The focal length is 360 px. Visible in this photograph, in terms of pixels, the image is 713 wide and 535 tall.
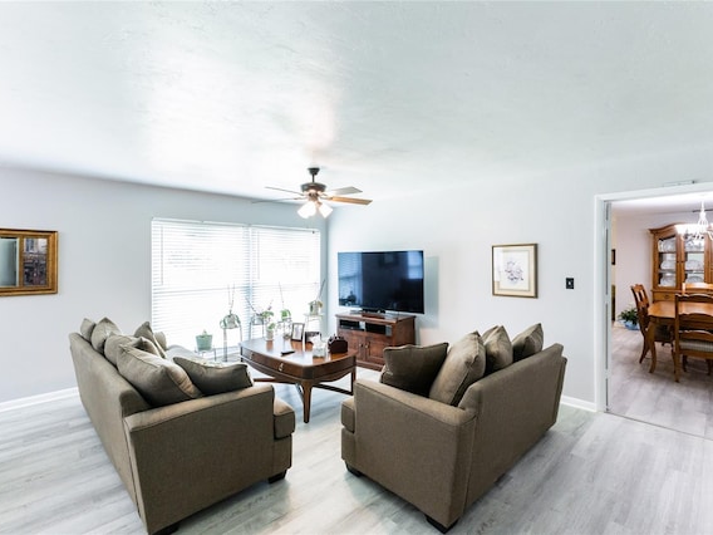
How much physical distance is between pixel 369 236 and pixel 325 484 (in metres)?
3.78

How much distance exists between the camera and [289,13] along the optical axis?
138 cm

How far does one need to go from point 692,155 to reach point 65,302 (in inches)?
238

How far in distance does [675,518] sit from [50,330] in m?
5.28

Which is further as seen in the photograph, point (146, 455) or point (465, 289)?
point (465, 289)

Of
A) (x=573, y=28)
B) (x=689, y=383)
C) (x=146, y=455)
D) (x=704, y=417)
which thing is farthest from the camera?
(x=689, y=383)

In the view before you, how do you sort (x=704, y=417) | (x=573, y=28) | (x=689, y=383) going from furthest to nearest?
(x=689, y=383) > (x=704, y=417) > (x=573, y=28)

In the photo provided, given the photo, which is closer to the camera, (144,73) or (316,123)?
(144,73)

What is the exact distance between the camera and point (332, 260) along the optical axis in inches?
243

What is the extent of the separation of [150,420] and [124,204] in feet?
10.6

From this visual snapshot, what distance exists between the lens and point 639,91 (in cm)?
204

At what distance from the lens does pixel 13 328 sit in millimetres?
3519

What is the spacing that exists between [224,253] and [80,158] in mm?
2058

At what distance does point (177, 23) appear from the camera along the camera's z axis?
143 cm

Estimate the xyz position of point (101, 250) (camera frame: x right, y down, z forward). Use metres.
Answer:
(-2.85, -0.19, 3.99)

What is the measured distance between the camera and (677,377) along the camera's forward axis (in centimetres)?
420

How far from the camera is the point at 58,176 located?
3.73 metres

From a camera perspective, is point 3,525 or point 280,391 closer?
point 3,525

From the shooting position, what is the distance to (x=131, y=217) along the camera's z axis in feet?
13.7

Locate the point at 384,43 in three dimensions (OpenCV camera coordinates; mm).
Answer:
(123, -981, 1580)

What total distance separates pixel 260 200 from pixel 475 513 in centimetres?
452

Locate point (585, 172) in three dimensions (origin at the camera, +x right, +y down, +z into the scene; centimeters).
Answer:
(223, -93, 354)

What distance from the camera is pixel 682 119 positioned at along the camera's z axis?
8.03 ft
